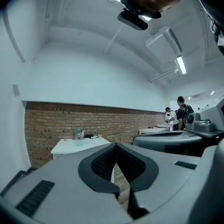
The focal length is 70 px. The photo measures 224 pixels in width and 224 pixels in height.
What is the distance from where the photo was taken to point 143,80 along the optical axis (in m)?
2.382

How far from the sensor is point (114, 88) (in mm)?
1623

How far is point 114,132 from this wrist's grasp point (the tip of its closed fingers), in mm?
1581

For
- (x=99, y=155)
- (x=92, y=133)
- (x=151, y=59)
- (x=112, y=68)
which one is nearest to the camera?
(x=99, y=155)

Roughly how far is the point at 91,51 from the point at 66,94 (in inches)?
55.44

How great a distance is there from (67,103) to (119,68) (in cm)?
176.8

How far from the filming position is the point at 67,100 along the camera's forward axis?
3.559 ft

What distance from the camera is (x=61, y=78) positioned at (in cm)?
105.3

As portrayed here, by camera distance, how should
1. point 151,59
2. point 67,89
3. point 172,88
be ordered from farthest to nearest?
point 172,88, point 151,59, point 67,89

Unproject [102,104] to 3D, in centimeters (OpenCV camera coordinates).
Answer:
(-21.2, -16.5, 141.0)

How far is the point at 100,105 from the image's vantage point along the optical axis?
139.8 cm

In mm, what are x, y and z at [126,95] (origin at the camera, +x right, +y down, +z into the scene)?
(395, -472, 1785)

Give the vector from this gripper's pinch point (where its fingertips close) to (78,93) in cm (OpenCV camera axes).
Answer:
(-67.7, -40.5, 108.7)

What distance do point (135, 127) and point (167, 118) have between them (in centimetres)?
296.5

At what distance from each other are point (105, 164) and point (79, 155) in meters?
0.036

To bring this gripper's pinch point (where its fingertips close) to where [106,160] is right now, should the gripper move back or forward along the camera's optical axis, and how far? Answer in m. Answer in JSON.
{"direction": "back", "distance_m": 0.033}

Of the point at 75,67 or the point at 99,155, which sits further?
the point at 75,67

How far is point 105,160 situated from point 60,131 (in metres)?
1.435

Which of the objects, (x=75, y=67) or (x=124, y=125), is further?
(x=124, y=125)

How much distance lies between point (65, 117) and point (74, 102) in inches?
13.83

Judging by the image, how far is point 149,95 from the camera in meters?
2.431

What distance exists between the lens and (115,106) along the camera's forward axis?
1.569 m

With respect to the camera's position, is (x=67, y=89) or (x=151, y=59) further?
(x=151, y=59)

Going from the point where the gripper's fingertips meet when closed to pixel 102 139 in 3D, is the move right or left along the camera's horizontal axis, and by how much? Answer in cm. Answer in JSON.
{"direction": "left", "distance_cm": 19.7}

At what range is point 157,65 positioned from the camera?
214.8cm

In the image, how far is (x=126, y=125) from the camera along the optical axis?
1.821m

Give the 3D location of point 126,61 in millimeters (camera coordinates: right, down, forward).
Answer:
(502, -1828, 2030)
